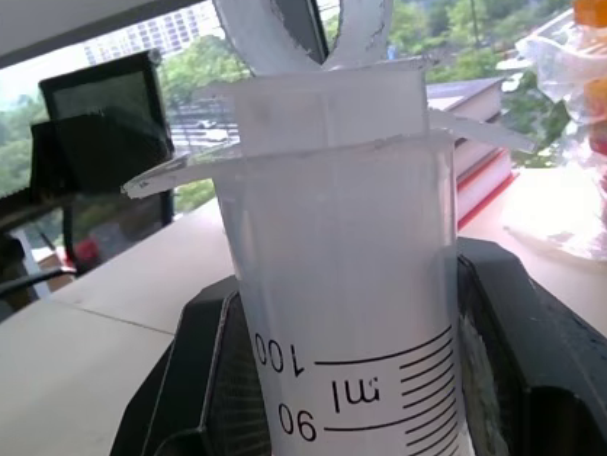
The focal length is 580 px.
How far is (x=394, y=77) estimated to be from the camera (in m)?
0.07

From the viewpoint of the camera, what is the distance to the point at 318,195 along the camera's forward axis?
7.3cm

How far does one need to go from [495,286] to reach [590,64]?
1.058ft

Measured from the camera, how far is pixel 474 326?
0.08 metres

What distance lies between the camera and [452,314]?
0.274 ft

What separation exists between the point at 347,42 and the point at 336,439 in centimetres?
5.6

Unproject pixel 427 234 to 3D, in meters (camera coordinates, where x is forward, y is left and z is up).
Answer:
(0.078, -0.017, -0.001)

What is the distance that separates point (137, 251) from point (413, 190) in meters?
0.70

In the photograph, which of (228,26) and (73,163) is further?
(73,163)

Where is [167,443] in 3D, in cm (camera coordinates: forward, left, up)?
(5.9, 1.4, -2.3)

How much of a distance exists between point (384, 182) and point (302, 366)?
0.03 meters

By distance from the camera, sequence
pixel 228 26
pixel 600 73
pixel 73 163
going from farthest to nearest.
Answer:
pixel 600 73, pixel 73 163, pixel 228 26

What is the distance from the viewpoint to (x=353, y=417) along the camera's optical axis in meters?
0.08

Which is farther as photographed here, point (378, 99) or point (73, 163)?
point (73, 163)

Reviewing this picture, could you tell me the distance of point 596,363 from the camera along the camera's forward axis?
0.07 m

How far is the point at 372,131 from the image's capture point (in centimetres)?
7.4

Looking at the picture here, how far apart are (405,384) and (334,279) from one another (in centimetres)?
1.9

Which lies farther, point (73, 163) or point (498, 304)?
point (73, 163)

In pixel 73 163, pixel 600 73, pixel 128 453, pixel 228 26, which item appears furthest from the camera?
pixel 600 73

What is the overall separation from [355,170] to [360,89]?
0.033 feet

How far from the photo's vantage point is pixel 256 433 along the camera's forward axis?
0.260ft

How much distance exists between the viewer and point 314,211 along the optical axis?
0.07 metres

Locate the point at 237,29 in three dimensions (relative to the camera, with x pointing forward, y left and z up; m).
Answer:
(0.082, 0.009, 0.028)
